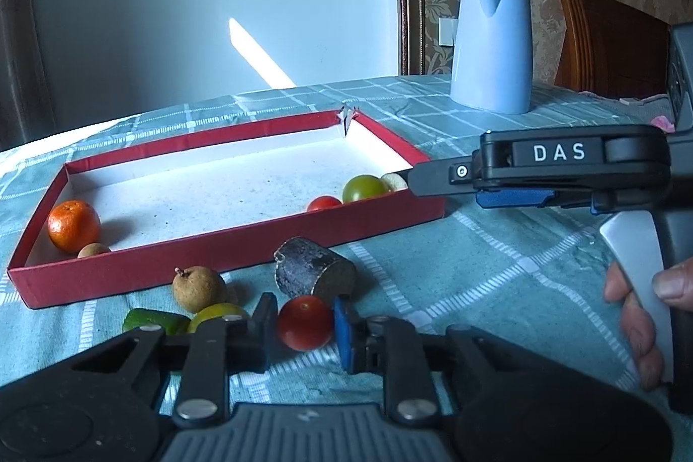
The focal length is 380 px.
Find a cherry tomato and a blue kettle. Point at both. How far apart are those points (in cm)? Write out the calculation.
Cherry tomato: at (306, 324), depth ≈ 14.4 cm
Blue kettle: at (493, 57), depth ≈ 51.4 cm
Gap in the image plane ≈ 41.8 cm
Depth gap = 51.4 - 14.4 = 37.0 cm
Total distance = sqrt(gap in the image plane^2 + depth gap^2) = sqrt(41.8^2 + 37.0^2) = 55.8 cm
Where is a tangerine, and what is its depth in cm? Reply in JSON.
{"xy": [73, 222], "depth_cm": 23.6}
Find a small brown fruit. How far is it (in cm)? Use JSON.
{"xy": [199, 288], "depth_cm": 19.2}
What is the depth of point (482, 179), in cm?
15.6
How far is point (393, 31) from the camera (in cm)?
106.2
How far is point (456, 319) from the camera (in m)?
0.185
